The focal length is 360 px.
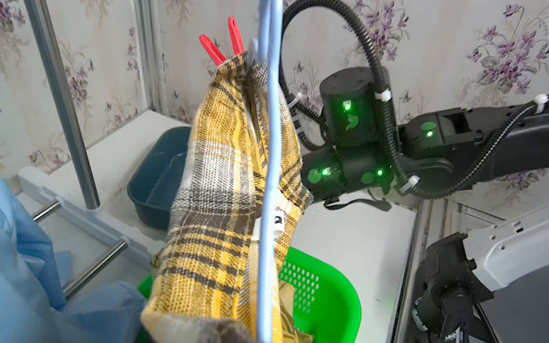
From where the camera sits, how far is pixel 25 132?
68.6 centimetres

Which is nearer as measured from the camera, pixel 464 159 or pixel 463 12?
pixel 464 159

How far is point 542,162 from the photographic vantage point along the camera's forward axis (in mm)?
359

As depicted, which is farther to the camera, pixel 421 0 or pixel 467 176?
pixel 421 0

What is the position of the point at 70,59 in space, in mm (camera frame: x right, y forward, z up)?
(-422, 743, 214)

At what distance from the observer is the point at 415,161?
1.242ft

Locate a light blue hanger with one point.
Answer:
[271, 108]

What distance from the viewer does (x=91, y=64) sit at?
792mm

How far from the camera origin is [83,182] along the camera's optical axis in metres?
0.54

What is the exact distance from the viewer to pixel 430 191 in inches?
14.99

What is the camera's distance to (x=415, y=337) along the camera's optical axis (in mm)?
528

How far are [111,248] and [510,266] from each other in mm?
566

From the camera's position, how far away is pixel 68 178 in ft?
2.35

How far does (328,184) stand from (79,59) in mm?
635

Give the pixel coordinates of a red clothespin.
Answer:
[237,38]

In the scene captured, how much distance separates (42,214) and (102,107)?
33.1cm

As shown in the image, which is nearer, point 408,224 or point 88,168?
point 88,168

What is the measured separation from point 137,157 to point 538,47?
779 millimetres

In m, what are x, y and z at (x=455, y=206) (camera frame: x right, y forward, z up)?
(0.395, 0.788, -0.076)
